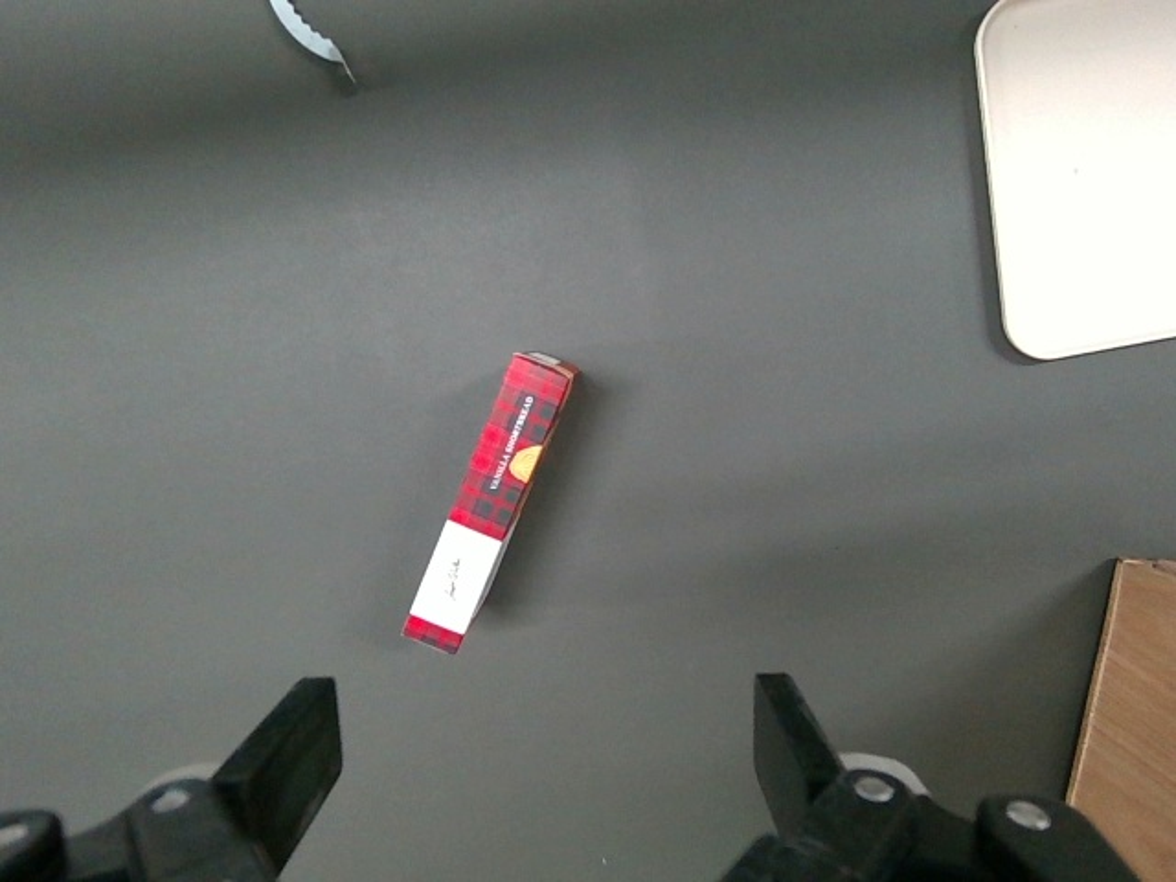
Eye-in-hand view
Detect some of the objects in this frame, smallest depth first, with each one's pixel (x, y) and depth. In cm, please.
red plaid box: [458, 576]; 49.2 cm
serrated metal blade: [302, 28]; 51.5 cm
white tray: [1077, 98]; 52.1 cm

